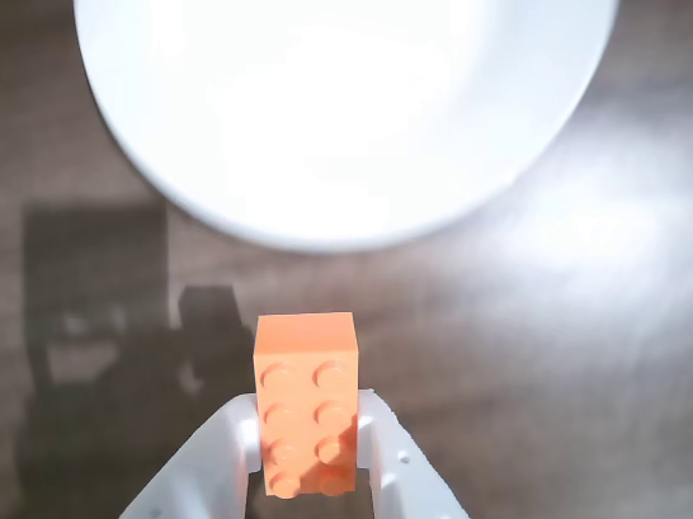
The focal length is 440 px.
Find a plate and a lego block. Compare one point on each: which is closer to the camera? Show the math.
Plate: pixel (340, 65), depth ≈ 17.8 cm
Lego block: pixel (306, 402), depth ≈ 9.7 cm
Comparison: 9.7 < 17.8
Closer to the camera: lego block
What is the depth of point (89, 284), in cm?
19.5
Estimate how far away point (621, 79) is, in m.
0.169
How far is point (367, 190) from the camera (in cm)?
15.8
